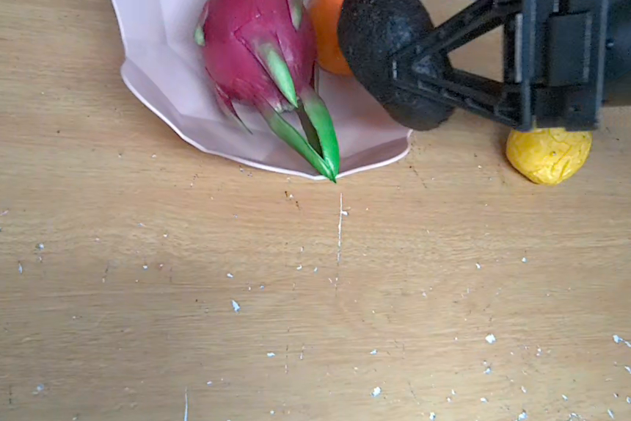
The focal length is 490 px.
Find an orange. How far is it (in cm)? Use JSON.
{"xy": [323, 4], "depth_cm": 35.8}
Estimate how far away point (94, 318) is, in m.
0.299
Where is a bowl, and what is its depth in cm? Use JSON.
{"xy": [158, 1], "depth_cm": 36.5}
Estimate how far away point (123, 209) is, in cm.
33.7
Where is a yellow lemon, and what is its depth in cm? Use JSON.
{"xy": [549, 155], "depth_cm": 42.0}
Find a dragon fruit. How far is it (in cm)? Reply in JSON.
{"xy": [255, 38], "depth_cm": 32.2}
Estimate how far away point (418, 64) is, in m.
0.260
